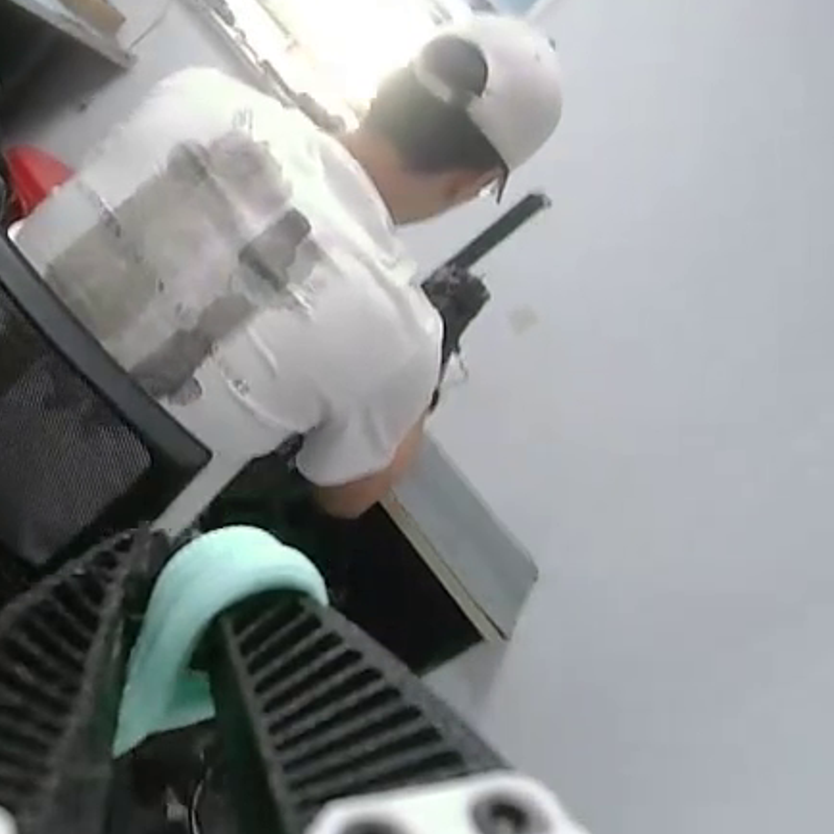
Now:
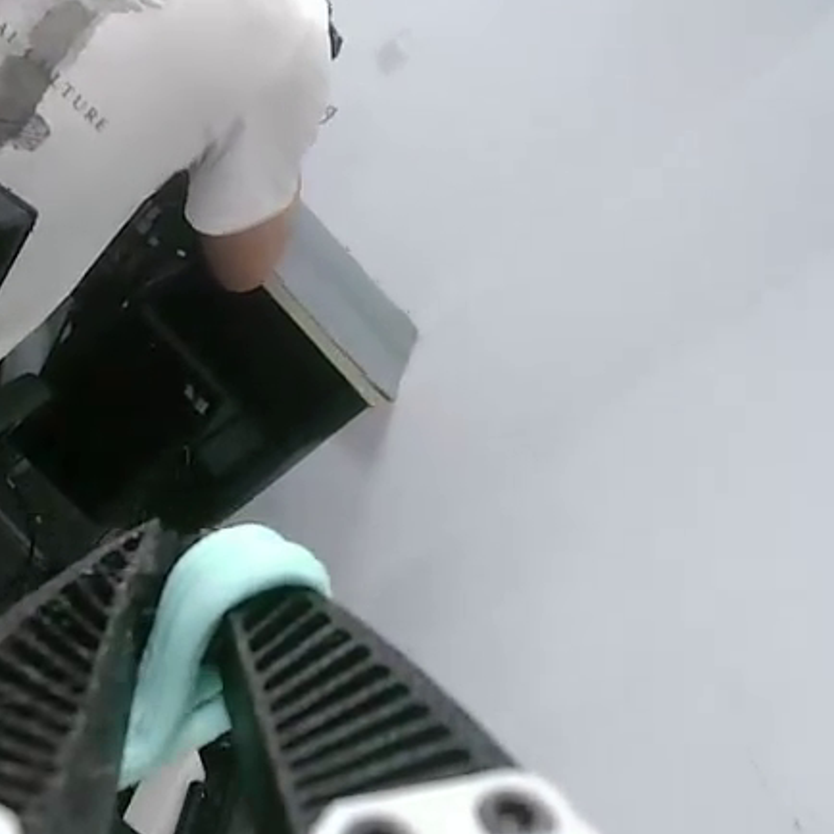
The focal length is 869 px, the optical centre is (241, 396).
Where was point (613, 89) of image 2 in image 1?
[741, 362]
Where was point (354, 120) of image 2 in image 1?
[485, 371]
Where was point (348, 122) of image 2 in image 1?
[480, 374]
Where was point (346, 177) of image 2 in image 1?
[473, 419]
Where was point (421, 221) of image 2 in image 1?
[546, 467]
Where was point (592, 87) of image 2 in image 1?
[720, 359]
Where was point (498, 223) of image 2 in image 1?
[624, 477]
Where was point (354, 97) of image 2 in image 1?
[486, 351]
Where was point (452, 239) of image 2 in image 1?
[576, 487]
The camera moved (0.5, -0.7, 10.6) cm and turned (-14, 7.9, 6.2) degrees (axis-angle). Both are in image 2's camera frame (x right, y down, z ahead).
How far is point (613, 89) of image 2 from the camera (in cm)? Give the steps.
Match in image 1: (741, 362)
Lens distortion: small
With the camera's turn undone = (741, 362) rotated by (14, -7.9, -6.2) degrees = (593, 105)
Parallax in x = 593 - 613 = -20 px
Pixels from centre = 593 - 241 = 352 px
Depth = (focal length × move right - pixels from centre × move ahead) / parallax = (869 × 0.5 - 352 × 10.6) / (-20) = (434.5 - 3731.2) / (-20) = -3296.7 / (-20) = 164.8 cm
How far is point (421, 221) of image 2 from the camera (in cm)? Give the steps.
Match in image 1: (546, 467)
Lens distortion: small
With the camera's turn undone = (546, 467) rotated by (14, -7.9, -6.2) degrees = (414, 228)
Parallax in x = 414 - 421 = -7 px, too small to triangulate
Depth by eye ≈ 183.9 cm
